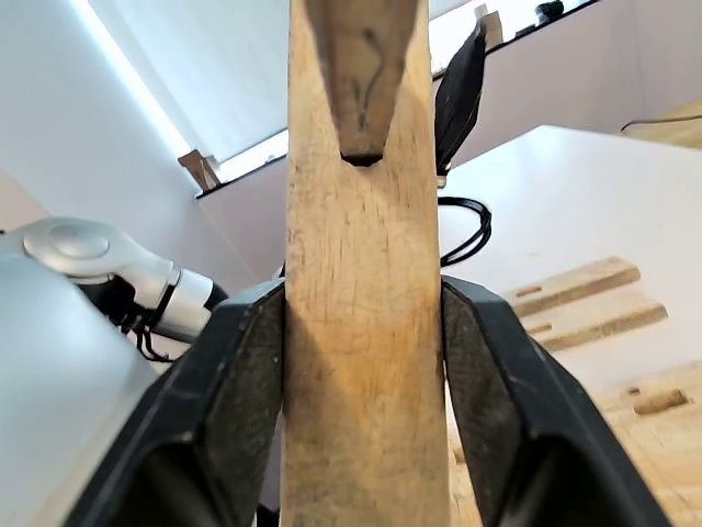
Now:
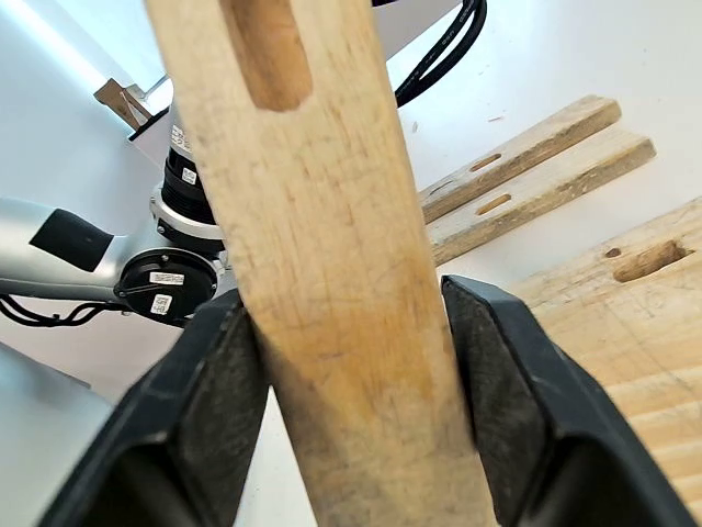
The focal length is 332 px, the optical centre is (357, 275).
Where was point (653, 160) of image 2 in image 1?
[666, 322]
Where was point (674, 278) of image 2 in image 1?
[678, 418]
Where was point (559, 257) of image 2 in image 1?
[591, 385]
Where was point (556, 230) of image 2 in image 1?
[588, 361]
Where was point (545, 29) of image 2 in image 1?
[578, 188]
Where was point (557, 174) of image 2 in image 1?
[589, 316]
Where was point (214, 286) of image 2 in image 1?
hidden
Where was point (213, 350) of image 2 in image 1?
on the gripper
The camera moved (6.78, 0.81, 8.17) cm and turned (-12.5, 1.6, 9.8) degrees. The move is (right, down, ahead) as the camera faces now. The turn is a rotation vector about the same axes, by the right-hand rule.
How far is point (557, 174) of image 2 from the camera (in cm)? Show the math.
Same point in image 1: (589, 316)
Lens distortion: small
With the camera's turn undone = (589, 316) rotated by (12.5, -1.6, -9.8) degrees = (575, 204)
Shift in y = 204 - 174 = 30 px
Pixels from centre = 204 - 275 = -71 px
Depth = (focal length * move down - pixels from centre * move ahead) / shift = (332 * 0.81 - (-71) * 8.17) / 30 = (268.92 - (-580.07)) / 30 = 848.99 / 30 = 28.3 cm
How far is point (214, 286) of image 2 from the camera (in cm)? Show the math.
Same point in image 1: hidden, so can't triangulate
Depth by eye ~ 27.7 cm
